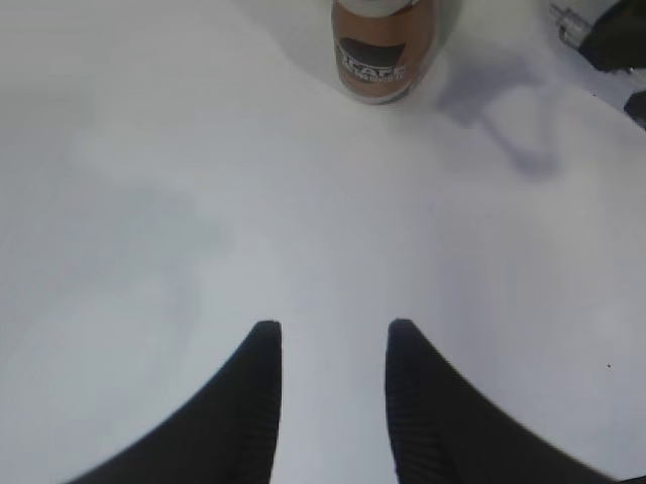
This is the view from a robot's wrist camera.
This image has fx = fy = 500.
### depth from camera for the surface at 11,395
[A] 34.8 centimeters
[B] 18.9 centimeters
[A]

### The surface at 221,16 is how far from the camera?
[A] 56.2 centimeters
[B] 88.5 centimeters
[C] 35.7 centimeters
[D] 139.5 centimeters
[C]

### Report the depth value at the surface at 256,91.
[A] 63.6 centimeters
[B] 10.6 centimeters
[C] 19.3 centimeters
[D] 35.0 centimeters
[D]

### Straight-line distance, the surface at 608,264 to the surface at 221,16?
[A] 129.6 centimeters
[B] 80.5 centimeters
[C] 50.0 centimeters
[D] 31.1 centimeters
[D]

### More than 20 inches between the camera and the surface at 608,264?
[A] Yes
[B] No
[B]

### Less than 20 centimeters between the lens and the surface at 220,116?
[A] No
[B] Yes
[A]

